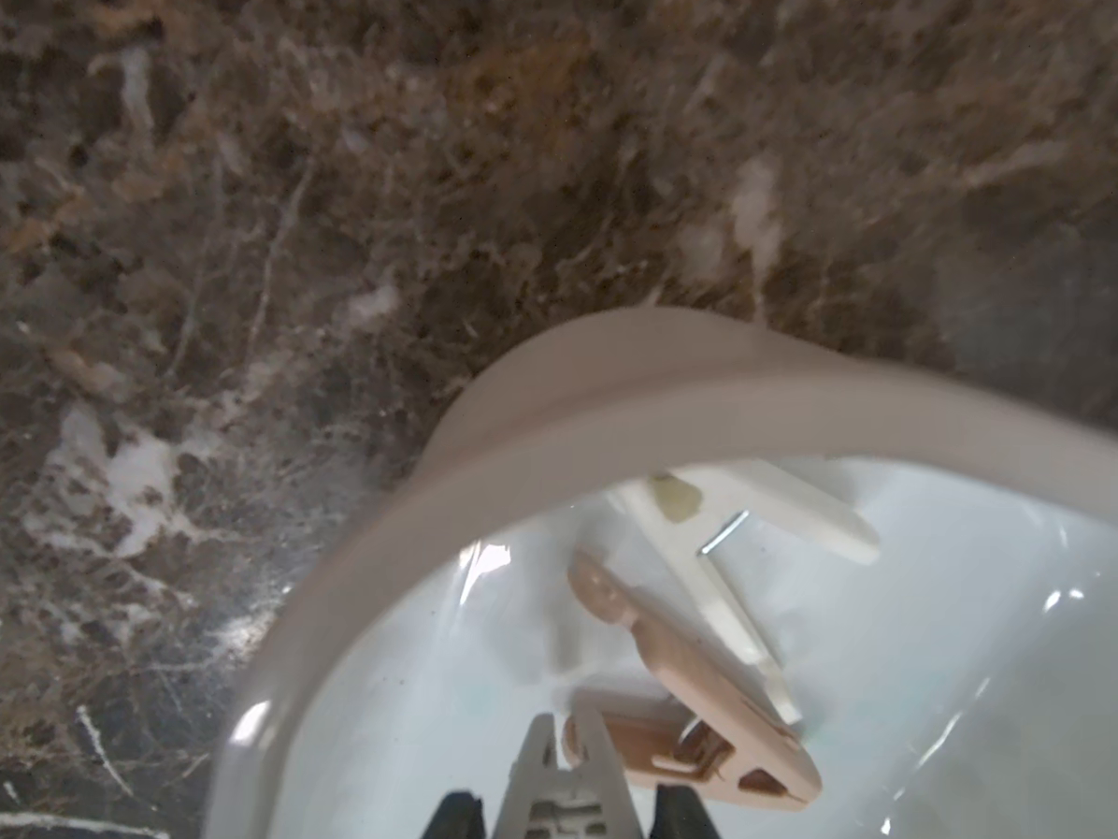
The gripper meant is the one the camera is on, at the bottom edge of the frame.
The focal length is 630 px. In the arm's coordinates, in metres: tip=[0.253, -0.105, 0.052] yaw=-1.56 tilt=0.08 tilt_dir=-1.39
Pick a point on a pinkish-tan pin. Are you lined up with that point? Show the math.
Pinkish-tan pin: at (694, 687)
Going straight down, the gripper lands at: (560, 636)
Offset right in the image ≈ 0.026 m
Offset up in the image ≈ -0.005 m
Image right, in the arm's axes = (cos(yaw), sin(yaw)) = (cos(-1.56), sin(-1.56)) = (0.011, -1.000)
Image up, in the arm's axes = (-sin(yaw), cos(yaw)) = (1.000, 0.011)
Move = offset right * image right + offset up * image up = 0.026 * (0.011, -1.000) + (-0.005) * (1.000, 0.011) = (-0.005, -0.026) m
Target = tip + move = (0.253, -0.105) + (-0.005, -0.026) = (0.248, -0.131) m
Length of the move = sqrt((-0.005)^2 + (-0.026)^2) = 0.026 m
Lined up (within 0.02 m)? 0.026 >= 0.02, so no
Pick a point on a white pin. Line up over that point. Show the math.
White pin: at (792, 513)
Going straight down, the gripper lands at: (560, 636)
Offset right in the image ≈ 0.039 m
Offset up in the image ≈ 0.034 m
Image right, in the arm's axes = (cos(yaw), sin(yaw)) = (cos(-1.56), sin(-1.56)) = (0.011, -1.000)
Image up, in the arm's axes = (-sin(yaw), cos(yaw)) = (1.000, 0.011)
Move = offset right * image right + offset up * image up = 0.039 * (0.011, -1.000) + 0.034 * (1.000, 0.011) = (0.034, -0.039) m
Target = tip + move = (0.253, -0.105) + (0.034, -0.039) = (0.287, -0.144) m
Length of the move = sqrt(0.034^2 + (-0.039)^2) = 0.052 m
Lined up already (within 0.02 m)? 0.052 >= 0.02, so no
